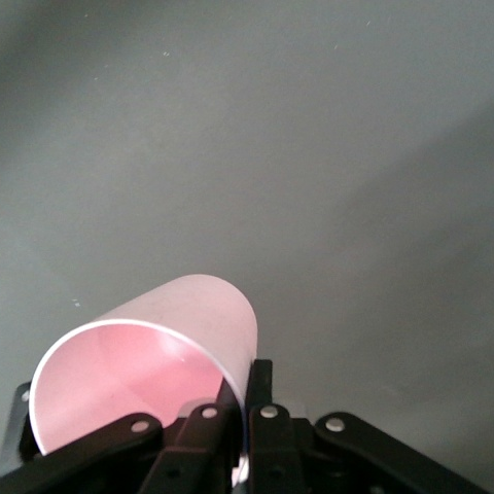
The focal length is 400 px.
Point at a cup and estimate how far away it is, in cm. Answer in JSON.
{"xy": [157, 349], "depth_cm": 19.6}
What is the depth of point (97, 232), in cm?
60.0
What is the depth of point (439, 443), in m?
0.673
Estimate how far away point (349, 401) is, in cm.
66.6
